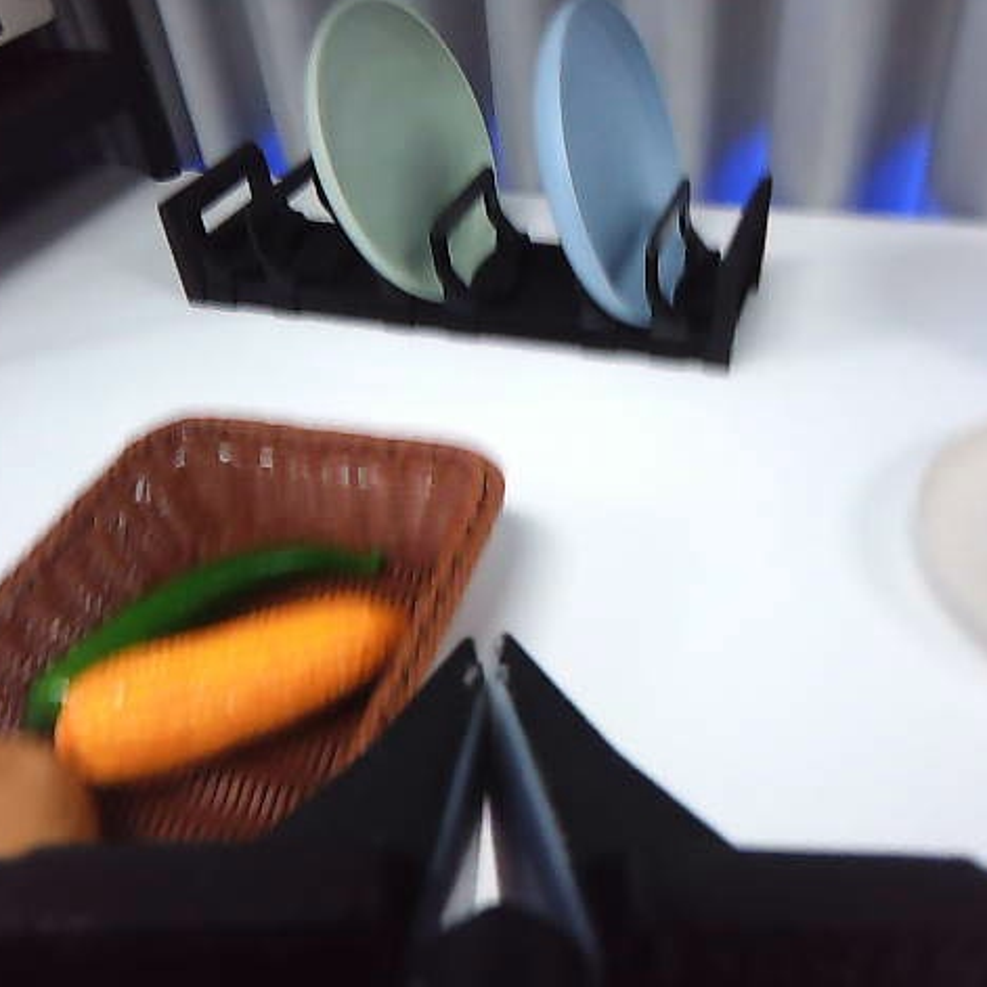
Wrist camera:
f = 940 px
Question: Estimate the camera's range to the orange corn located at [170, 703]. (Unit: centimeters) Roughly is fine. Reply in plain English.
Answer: The estimated depth of the orange corn located at [170, 703] from the camera is 36 centimeters.

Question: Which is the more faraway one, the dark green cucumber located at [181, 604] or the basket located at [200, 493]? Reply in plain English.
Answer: Comparing the basket located at [200, 493] and the dark green cucumber located at [181, 604], the more distant object is the basket.

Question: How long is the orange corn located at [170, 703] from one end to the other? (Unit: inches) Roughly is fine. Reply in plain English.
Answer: The actual length of the orange corn located at [170, 703] is close to 5 inches.

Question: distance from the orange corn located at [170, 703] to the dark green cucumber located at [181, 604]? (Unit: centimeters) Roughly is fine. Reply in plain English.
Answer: The 3D distance between the orange corn located at [170, 703] and the dark green cucumber located at [181, 604] comes to 7 centimeters.

